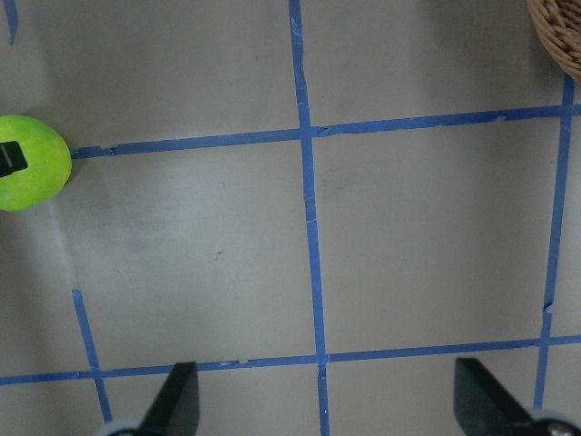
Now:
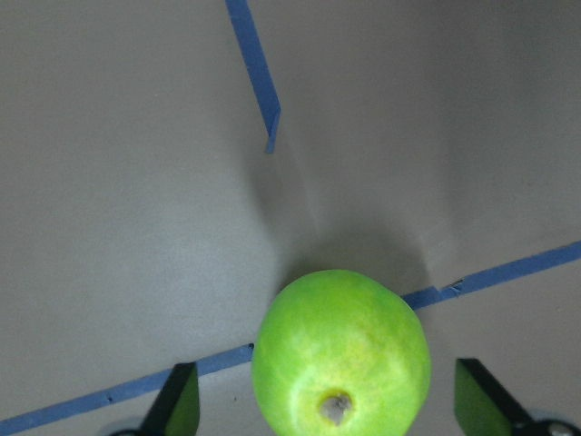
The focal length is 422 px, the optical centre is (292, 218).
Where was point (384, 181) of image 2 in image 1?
[74, 76]
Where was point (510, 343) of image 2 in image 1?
[143, 191]
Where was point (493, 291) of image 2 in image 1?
[133, 156]
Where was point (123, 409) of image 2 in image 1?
out of view
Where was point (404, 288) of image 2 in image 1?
[83, 143]
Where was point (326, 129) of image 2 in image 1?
[43, 38]
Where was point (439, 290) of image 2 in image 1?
[103, 149]
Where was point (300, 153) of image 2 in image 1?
[27, 49]
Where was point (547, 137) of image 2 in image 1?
[167, 72]
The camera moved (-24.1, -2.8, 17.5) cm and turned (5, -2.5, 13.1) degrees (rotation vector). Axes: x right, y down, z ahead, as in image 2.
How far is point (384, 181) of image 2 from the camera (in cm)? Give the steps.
Same point in image 1: (74, 76)
Lens distortion: small
With the camera's turn undone = (74, 76) rotated by (-5, 2.5, -13.1) degrees = (80, 167)
Parallax in x = 80 - 384 = -304 px
Pixels from centre = 80 - 292 = -212 px
Depth = (focal length × move right - pixels from centre × move ahead) / parallax = (422 × (-24.1) - (-212) × 17.5) / (-304) = (-10170.2 - (-3710)) / (-304) = -6460.2 / (-304) = 21.3 cm
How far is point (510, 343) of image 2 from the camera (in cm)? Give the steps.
Same point in image 1: (143, 191)
Lens distortion: small
With the camera's turn undone = (143, 191) rotated by (-5, 2.5, -13.1) degrees = (165, 260)
Parallax in x = 165 - 510 = -345 px
Pixels from centre = 165 - 292 = -127 px
Depth = (focal length × move right - pixels from centre × move ahead) / parallax = (422 × (-24.1) - (-127) × 17.5) / (-345) = (-10170.2 - (-2222.5)) / (-345) = -7947.7 / (-345) = 23.0 cm
